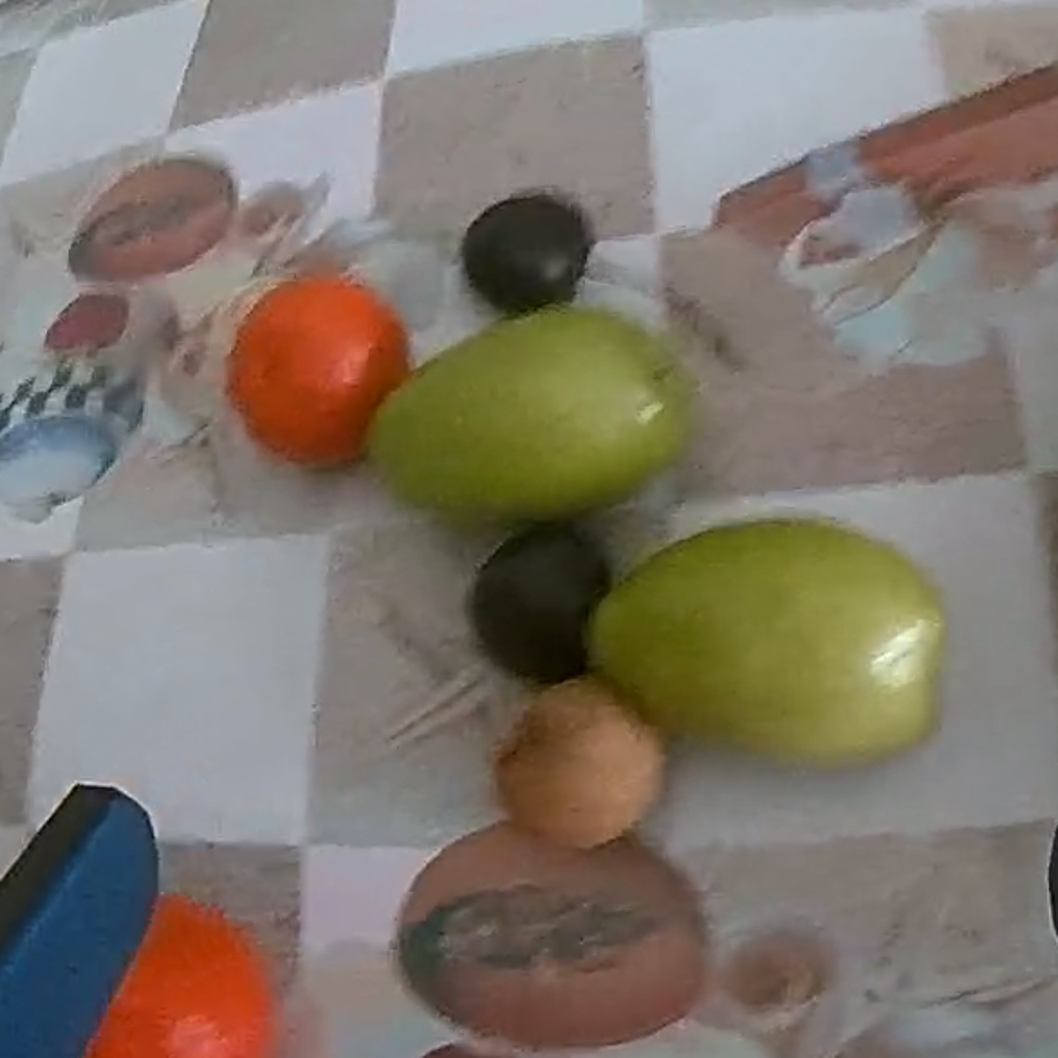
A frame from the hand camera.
> To pass between the dark plum and the green fruit located at <773, 638> without going around either, which side of the dark plum should the fingers skim past, right or left?
right
> To swap the places of the green fruit located at <773, 638> and the dark plum, which way in the image must the green fruit located at <773, 638> move, right or left?
left
> To drag a selection box from the center of the dark plum to the center of the brown nut-like fruit located at <584, 764> in top-origin pixel coordinates, would the y displacement be negative or positive?
positive
